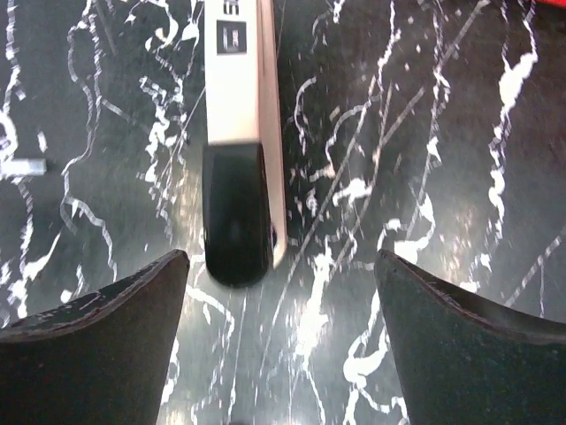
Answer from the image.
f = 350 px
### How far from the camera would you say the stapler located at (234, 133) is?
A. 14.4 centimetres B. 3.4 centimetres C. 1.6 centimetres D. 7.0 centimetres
A

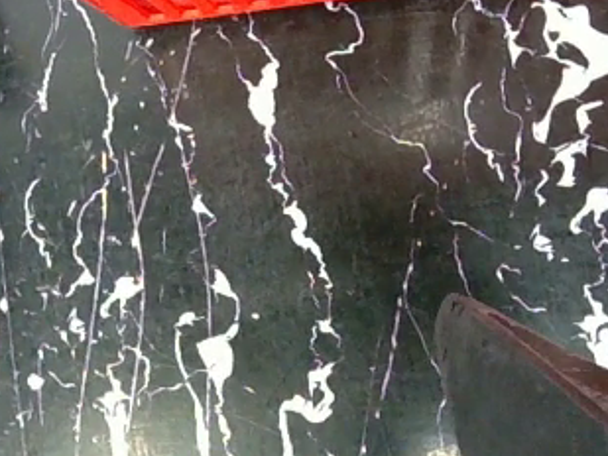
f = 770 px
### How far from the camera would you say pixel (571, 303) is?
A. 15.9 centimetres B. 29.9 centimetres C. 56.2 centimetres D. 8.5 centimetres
B

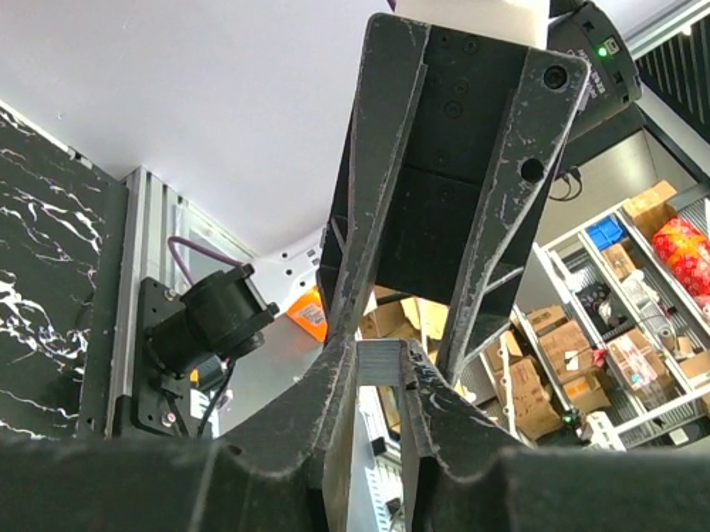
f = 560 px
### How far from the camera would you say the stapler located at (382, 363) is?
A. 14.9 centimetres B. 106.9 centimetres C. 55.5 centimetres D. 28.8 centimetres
A

